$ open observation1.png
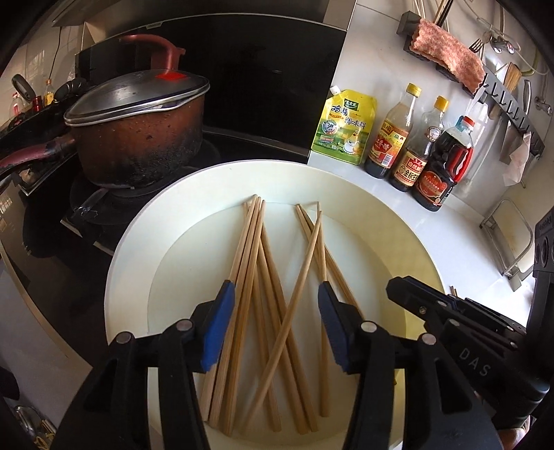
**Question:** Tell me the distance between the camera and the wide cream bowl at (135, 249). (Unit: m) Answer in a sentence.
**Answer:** The camera is 0.139 m from the wide cream bowl at (135, 249).

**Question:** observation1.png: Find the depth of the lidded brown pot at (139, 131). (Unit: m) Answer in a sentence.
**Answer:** Its depth is about 0.150 m.

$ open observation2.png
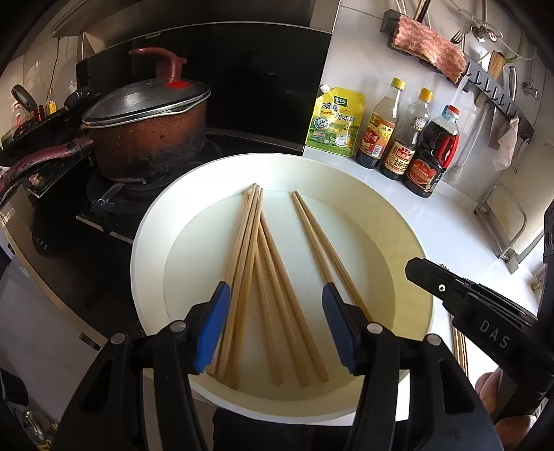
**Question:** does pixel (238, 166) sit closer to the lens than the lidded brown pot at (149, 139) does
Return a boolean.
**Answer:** False

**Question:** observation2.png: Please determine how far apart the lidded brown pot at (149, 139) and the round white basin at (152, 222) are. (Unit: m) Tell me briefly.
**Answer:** Approximately 0.101 m.

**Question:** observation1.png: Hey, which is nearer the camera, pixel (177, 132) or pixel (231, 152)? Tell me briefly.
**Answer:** Pixel (177, 132), by the look of it.

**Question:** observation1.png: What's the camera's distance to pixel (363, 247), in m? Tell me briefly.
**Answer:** Around 0.250 m.

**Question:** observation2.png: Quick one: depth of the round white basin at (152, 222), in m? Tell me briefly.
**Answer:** 0.171 m or so.

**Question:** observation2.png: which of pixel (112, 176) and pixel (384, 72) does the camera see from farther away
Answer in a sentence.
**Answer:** Pixel (384, 72) is more distant.

